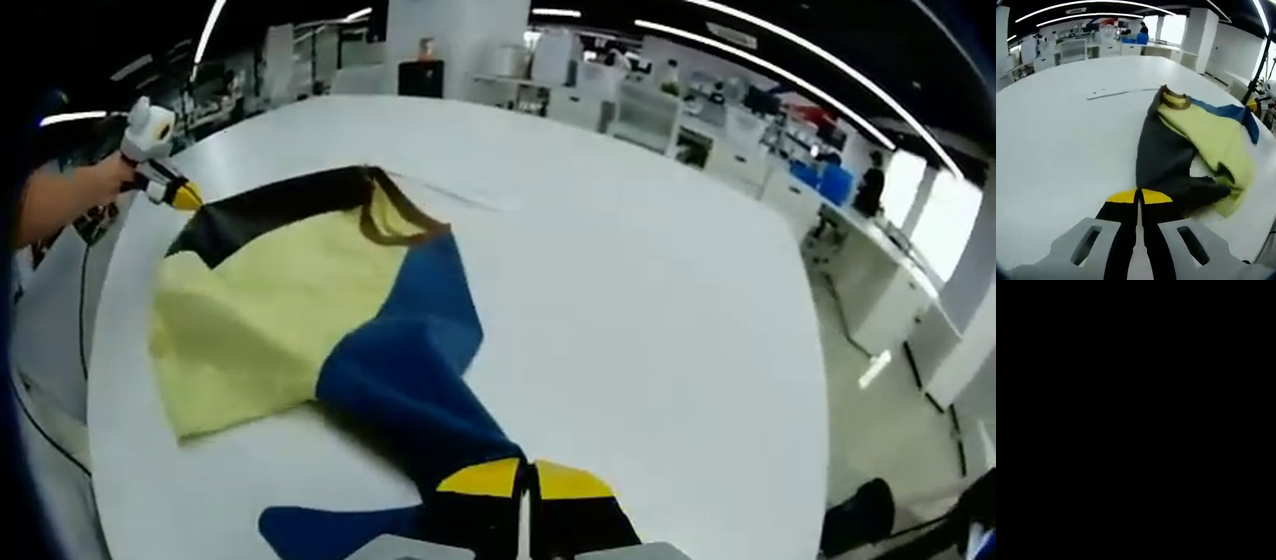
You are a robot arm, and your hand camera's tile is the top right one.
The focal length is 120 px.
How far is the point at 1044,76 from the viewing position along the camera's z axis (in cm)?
48.3

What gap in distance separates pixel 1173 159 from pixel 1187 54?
4354 mm

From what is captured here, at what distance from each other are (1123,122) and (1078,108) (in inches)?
5.32

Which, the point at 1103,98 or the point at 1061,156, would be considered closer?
the point at 1061,156

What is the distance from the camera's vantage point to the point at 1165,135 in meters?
0.239

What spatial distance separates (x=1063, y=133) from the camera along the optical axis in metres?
0.237

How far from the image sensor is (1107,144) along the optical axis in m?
0.228

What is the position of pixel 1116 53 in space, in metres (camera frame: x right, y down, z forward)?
(-0.356, -1.535, 1.793)

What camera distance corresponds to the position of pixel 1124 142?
9.26 inches

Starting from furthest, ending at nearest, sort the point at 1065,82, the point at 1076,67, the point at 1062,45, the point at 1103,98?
the point at 1062,45
the point at 1076,67
the point at 1065,82
the point at 1103,98

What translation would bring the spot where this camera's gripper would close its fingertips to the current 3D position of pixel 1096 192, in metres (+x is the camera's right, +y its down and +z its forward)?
(-0.062, 0.033, 0.048)

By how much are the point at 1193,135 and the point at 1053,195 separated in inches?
11.44

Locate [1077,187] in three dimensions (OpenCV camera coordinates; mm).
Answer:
(-95, 77, 174)

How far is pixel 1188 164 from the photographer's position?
193 mm

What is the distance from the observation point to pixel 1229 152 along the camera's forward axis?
214 mm

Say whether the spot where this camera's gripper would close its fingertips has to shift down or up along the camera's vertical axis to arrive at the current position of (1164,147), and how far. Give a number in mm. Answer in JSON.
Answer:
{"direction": "up", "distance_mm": 36}

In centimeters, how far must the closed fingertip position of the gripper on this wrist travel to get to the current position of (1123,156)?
9.5

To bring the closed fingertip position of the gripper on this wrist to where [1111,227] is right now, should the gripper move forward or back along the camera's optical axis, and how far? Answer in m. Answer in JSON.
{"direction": "back", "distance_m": 0.069}

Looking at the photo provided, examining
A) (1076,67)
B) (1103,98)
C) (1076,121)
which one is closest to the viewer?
(1076,121)

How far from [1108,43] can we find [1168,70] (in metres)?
1.741

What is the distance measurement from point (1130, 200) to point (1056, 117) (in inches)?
11.40

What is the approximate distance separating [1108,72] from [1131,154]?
0.431 meters

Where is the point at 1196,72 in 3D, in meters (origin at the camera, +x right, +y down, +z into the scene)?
(2.006, -2.266, 3.328)

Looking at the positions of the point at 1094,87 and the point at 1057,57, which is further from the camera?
the point at 1057,57

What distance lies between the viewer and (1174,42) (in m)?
3.656

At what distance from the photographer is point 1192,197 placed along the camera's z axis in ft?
0.422
